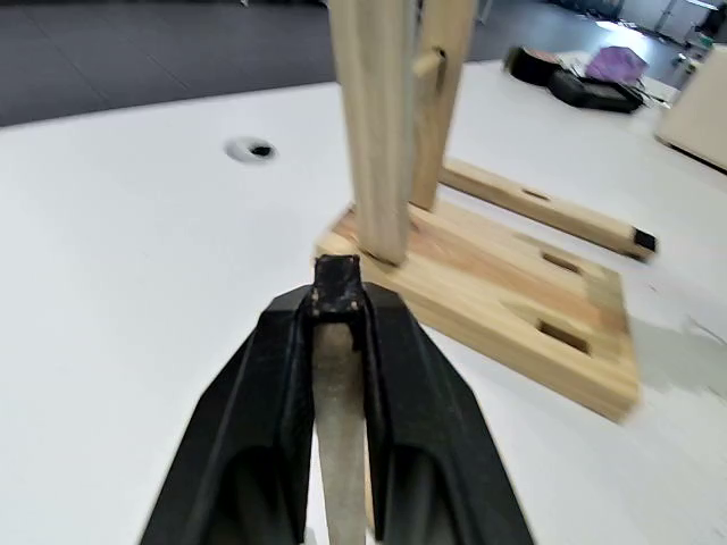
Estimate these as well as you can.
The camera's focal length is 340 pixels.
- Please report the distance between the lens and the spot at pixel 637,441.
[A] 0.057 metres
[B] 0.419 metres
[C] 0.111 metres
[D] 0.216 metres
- D
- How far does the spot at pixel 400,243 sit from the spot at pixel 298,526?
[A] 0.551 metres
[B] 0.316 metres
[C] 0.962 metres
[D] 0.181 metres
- D
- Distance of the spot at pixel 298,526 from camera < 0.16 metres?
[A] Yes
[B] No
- A
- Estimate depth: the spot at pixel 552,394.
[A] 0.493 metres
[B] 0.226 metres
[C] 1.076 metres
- B
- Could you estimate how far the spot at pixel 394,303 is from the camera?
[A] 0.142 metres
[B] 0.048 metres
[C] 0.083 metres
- C
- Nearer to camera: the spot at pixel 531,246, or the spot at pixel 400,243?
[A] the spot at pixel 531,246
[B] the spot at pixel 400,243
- B
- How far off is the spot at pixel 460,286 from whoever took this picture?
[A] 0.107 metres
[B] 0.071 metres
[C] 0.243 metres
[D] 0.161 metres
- C
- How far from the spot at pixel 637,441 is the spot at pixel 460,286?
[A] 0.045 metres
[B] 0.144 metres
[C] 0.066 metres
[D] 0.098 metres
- B
